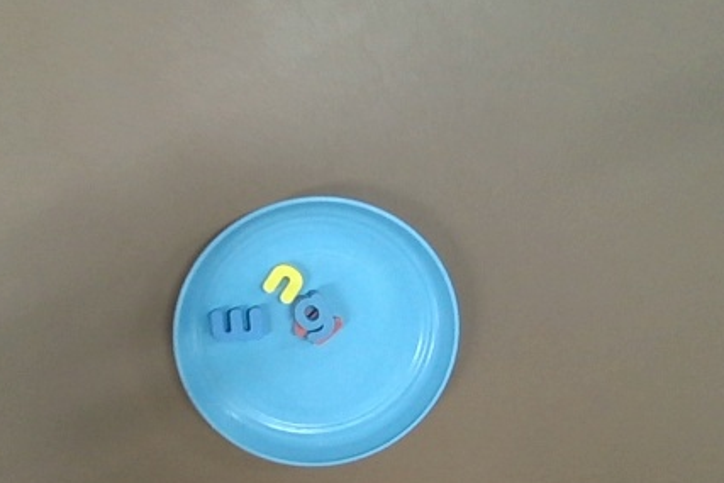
**Grasp planning: width of the blue plate in cm? A rough figure will do. Number only.**
20

**How far does the blue plate lie from the point of view of this shot in cm? A rough figure will do. Number only.**
49

